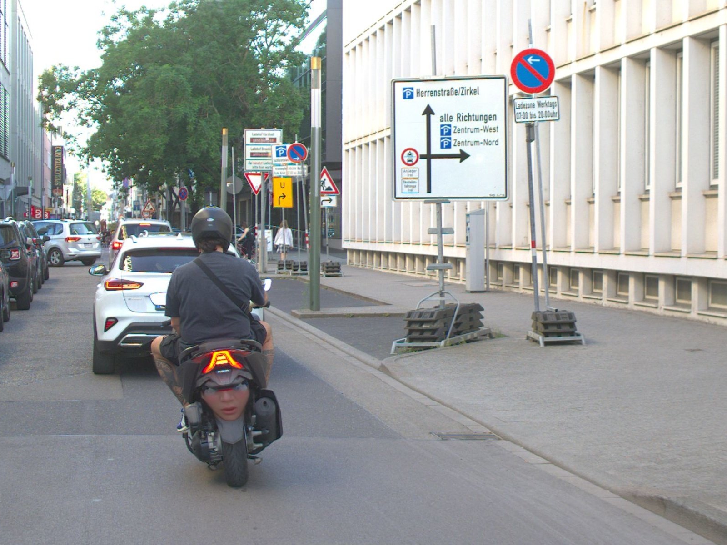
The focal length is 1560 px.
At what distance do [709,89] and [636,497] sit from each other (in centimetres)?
1283

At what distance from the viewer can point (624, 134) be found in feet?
82.4

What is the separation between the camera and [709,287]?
70.3 ft

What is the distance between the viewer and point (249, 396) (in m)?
8.97

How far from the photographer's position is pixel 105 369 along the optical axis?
16705 mm

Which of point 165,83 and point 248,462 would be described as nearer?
point 248,462

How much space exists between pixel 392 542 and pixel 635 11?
59.1 feet

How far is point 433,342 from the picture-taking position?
1965 cm

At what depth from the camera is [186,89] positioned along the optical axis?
68521mm

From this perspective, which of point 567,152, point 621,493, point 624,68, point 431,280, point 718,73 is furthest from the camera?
point 431,280

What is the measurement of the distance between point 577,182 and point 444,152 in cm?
795

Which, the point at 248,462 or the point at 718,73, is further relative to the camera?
the point at 718,73

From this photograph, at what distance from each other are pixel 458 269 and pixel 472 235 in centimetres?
270

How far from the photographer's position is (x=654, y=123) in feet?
78.3

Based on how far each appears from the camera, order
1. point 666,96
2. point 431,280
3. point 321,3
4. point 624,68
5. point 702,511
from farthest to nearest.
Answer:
point 321,3 → point 431,280 → point 624,68 → point 666,96 → point 702,511

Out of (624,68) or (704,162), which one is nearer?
(704,162)

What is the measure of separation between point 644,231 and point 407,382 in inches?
331

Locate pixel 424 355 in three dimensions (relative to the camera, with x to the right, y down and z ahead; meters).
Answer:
(0.72, 0.97, 18.36)

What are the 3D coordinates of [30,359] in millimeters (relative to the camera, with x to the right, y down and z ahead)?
(-3979, 1027, 18548)

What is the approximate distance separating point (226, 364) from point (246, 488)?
2.39ft

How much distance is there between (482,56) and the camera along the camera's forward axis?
34.1 meters

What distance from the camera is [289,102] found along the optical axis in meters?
64.6

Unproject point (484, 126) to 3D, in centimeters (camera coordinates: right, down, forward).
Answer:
(156, -187, 2008)
